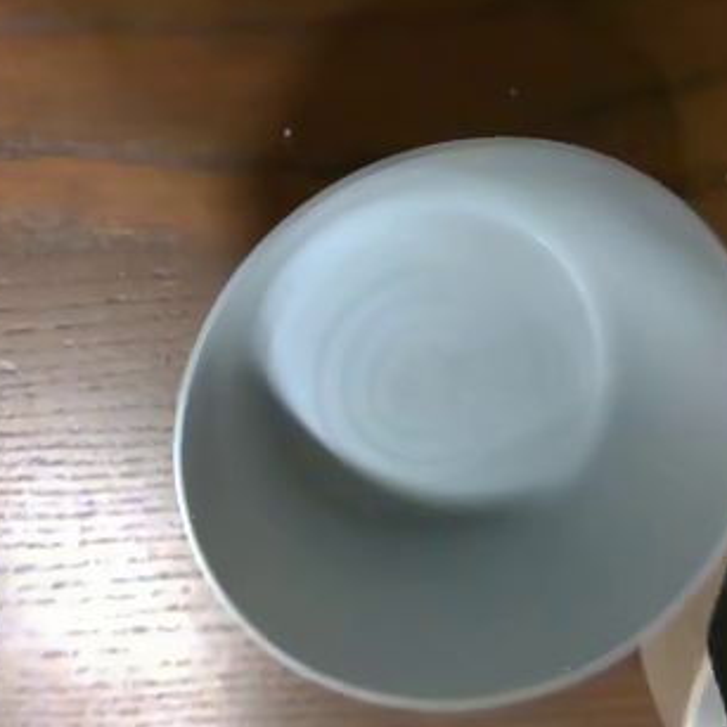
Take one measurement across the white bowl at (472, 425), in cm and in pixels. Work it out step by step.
Real span: about 12.1 cm
Opposite edges: (256, 637), (686, 207)
Span in the image = sqrt((686 - 256)^2 + (637 - 207)^2) = 608 px
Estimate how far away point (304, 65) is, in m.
0.174
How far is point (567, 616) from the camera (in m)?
0.181
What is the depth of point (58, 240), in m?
0.177
